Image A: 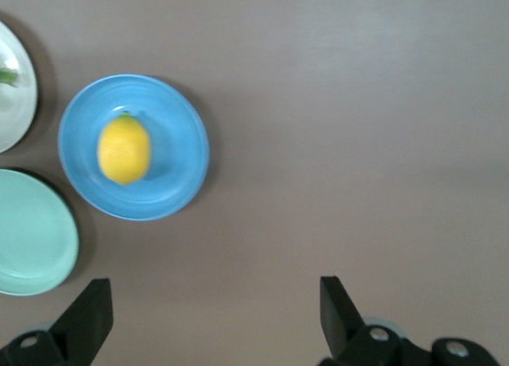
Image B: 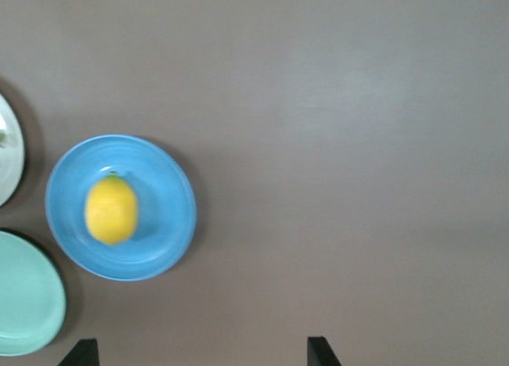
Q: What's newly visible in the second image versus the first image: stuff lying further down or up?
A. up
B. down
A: A.
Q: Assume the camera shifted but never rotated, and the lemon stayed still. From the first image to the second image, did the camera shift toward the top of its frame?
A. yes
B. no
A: A.
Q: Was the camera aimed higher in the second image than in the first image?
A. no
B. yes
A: B.
